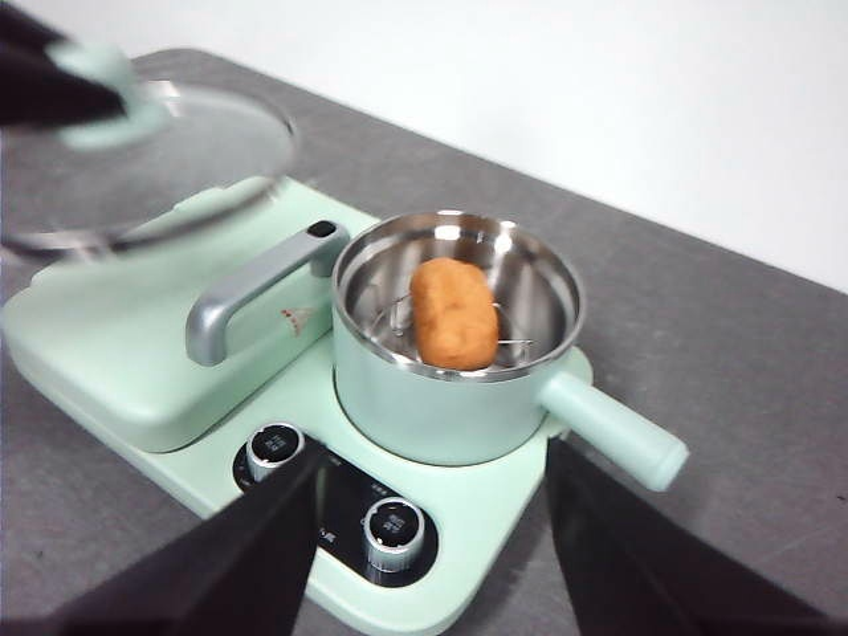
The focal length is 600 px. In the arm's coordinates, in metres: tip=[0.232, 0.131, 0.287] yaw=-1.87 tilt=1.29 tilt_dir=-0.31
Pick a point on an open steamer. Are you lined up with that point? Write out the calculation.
Open steamer: at (437, 398)
Going straight down, the gripper lands: below the image
Gap right in the image ≈ 0.010 m
Gap up in the image ≈ 0.156 m
Image right, in the arm's axes = (cos(yaw), sin(yaw)) = (cos(-1.87), sin(-1.87)) = (-0.295, -0.956)
Image up, in the arm's axes = (-sin(yaw), cos(yaw)) = (0.956, -0.295)
Move = gap right · image right + gap up · image up = 0.010 · (-0.295, -0.956) + 0.156 · (0.956, -0.295) = (0.146, -0.056) m
New position = tip + move = (0.232, 0.131) + (0.146, -0.056) = (0.378, 0.075) m
Length of the move = √(0.146² + (-0.056)²) = 0.156 m
Lined up (within 0.02 m)? 0.156 ≥ 0.02, so no
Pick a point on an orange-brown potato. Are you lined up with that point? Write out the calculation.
Orange-brown potato: at (453, 313)
Going straight down, the gripper lands: below the image
Gap right in the image ≈ 0.018 m
Gap up in the image ≈ 0.204 m
Image right, in the arm's axes = (cos(yaw), sin(yaw)) = (cos(-1.87), sin(-1.87)) = (-0.295, -0.956)
Image up, in the arm's axes = (-sin(yaw), cos(yaw)) = (0.956, -0.295)
Move = gap right · image right + gap up · image up = 0.018 · (-0.295, -0.956) + 0.204 · (0.956, -0.295) = (0.190, -0.077) m
New position = tip + move = (0.232, 0.131) + (0.190, -0.077) = (0.422, 0.054) m
Length of the move = √(0.190² + (-0.077)²) = 0.205 m
Lined up (within 0.02 m)? 0.205 ≥ 0.02, so no
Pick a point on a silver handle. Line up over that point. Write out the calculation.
Silver handle: at (252, 294)
Going straight down, the gripper lands: below the image
Gap right in the image ≈ -0.105 m
Gap up in the image ≈ 0.219 m
Image right, in the arm's axes = (cos(yaw), sin(yaw)) = (cos(-1.87), sin(-1.87)) = (-0.295, -0.956)
Image up, in the arm's axes = (-sin(yaw), cos(yaw)) = (0.956, -0.295)
Move = gap right · image right + gap up · image up = -0.105 · (-0.295, -0.956) + 0.219 · (0.956, -0.295) = (0.240, 0.036) m
New position = tip + move = (0.232, 0.131) + (0.240, 0.036) = (0.472, 0.167) m
Length of the move = √(0.240² + 0.036²) = 0.243 m
Lined up to begin with (within 0.02 m)? 0.243 ≥ 0.02, so no
